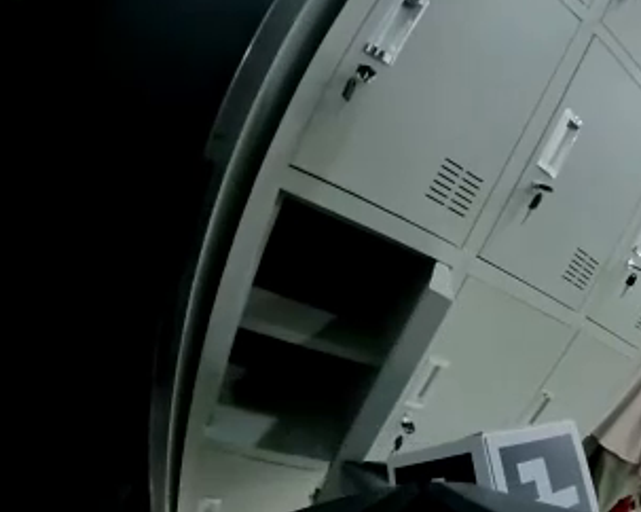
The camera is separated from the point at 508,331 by 0.454 metres.
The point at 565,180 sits 0.396 metres from the camera.
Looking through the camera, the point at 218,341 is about 0.455 metres away.
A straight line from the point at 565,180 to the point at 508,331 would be 0.266 metres long.
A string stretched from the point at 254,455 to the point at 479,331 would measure 0.445 metres.
